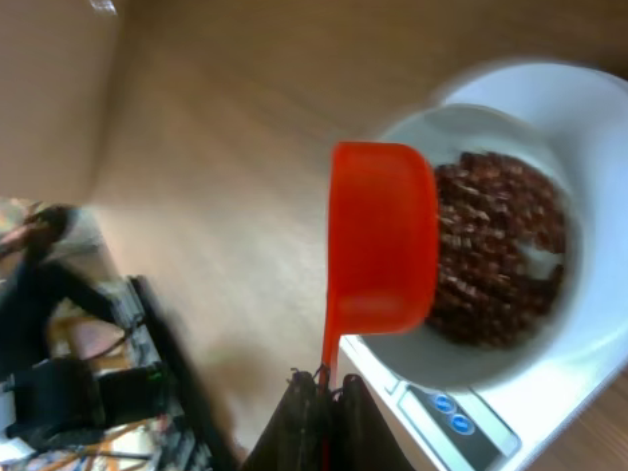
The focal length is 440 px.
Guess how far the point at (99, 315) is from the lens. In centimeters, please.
179.5 cm
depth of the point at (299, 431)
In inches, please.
2.6 in
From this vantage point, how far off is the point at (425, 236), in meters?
0.099 m
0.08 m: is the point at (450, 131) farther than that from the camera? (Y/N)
Y
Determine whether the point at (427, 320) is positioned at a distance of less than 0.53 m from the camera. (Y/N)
Y
